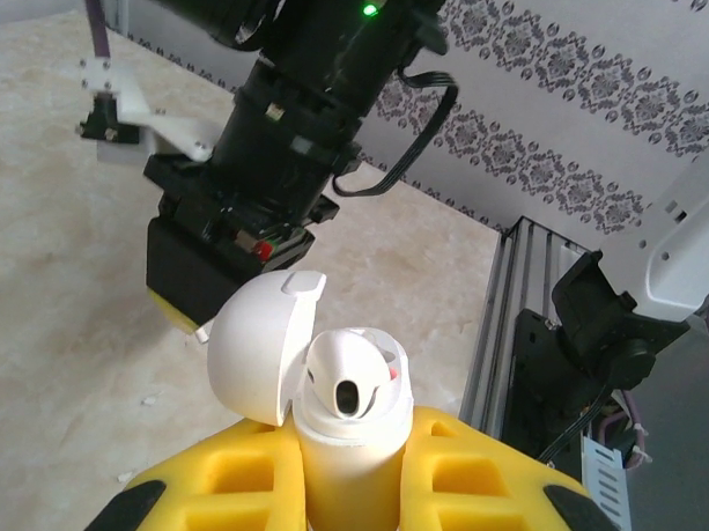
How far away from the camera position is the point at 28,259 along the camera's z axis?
35.5 centimetres

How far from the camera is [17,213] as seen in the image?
38.3 cm

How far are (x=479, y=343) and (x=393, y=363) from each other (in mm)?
407

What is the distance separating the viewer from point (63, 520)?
248mm

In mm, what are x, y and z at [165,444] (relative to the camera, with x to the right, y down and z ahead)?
(-123, 117, 294)

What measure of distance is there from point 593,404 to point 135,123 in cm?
39.9

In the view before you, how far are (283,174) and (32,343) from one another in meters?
0.238

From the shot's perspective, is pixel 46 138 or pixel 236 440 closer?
pixel 236 440

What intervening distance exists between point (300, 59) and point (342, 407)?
0.524 ft

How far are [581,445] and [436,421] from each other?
1.330 ft

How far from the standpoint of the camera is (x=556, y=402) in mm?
408

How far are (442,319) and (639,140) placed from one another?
36.2 centimetres

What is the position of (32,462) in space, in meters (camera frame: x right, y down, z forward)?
(-0.189, 0.116, 0.262)

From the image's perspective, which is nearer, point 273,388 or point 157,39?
point 273,388

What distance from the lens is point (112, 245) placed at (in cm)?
39.3

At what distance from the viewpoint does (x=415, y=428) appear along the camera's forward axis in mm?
78

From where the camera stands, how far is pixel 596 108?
575 millimetres

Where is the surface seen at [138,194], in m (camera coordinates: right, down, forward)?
(-0.215, -0.070, 0.448)

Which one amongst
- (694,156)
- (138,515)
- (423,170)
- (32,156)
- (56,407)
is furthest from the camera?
(423,170)

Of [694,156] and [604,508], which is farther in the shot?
[694,156]

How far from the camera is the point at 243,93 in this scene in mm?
204

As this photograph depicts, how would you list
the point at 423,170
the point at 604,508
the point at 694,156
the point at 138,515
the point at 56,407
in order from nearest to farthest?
the point at 138,515, the point at 56,407, the point at 604,508, the point at 694,156, the point at 423,170

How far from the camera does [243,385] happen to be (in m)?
0.070
